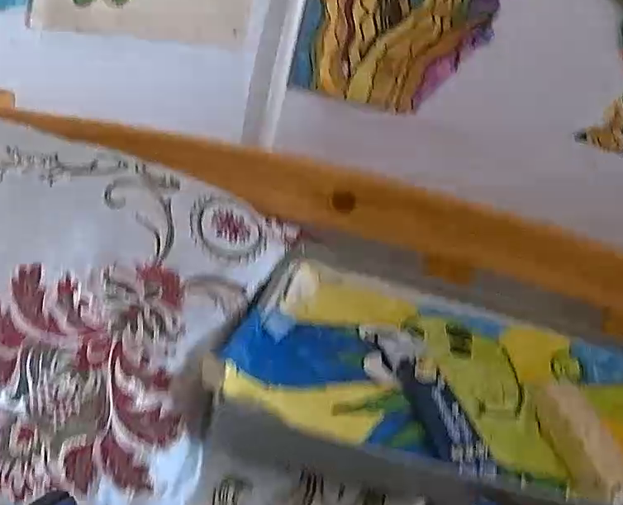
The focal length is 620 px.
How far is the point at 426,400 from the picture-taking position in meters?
0.419

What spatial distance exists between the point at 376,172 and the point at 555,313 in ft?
0.731

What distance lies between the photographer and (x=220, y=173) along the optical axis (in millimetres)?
564

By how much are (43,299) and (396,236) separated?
0.316 m

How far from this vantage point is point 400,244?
21.92 inches

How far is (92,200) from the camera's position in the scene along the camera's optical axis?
42.4 centimetres

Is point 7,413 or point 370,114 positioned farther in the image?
point 370,114

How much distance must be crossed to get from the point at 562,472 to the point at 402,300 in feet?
0.728

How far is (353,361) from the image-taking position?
0.467 metres

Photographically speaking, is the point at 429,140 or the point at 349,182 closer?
the point at 349,182

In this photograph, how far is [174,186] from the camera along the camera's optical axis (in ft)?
1.564

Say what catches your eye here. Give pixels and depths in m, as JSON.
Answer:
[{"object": "floral cloth", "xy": [73, 288], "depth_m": 0.383}, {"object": "wooden rail", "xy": [354, 197], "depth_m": 0.554}]

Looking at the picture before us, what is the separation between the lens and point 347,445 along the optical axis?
1.086 feet

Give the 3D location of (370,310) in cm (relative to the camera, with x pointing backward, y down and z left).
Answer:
(-54.0, 5.1, -5.2)

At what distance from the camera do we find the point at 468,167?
59.6 centimetres

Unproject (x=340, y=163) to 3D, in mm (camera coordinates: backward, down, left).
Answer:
(-614, -90, -29)

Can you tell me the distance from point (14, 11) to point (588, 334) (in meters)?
0.715

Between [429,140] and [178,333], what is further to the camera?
[429,140]
